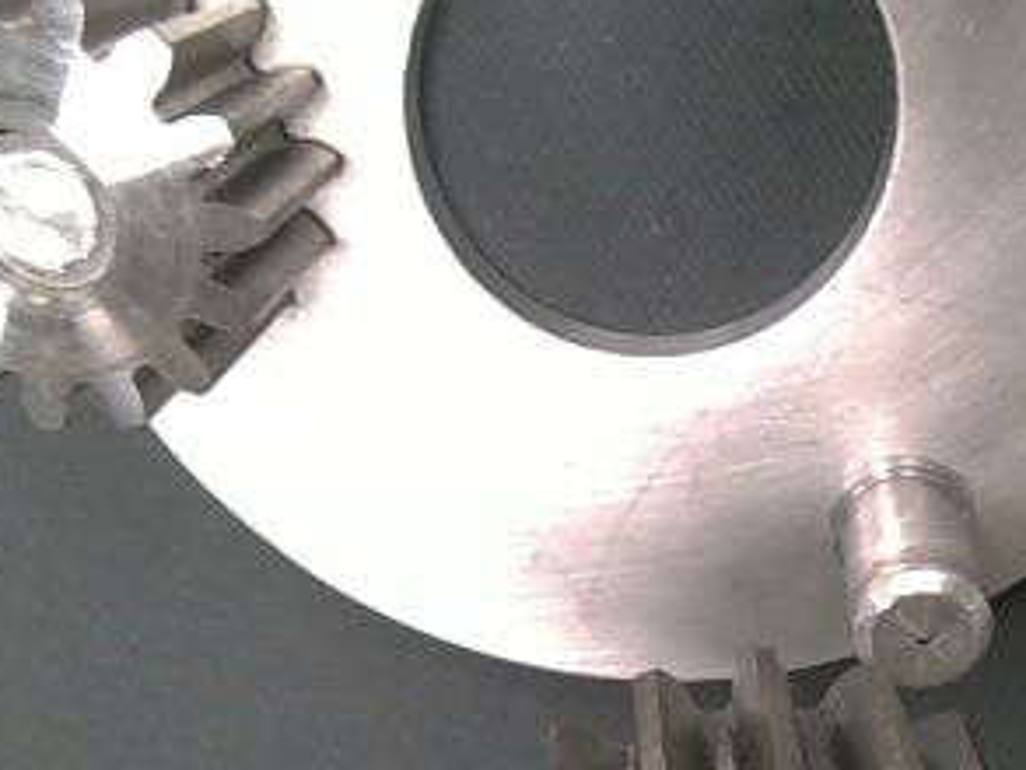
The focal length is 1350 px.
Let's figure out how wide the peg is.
I'd put it at 14mm.
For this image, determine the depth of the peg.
139mm, roughly.
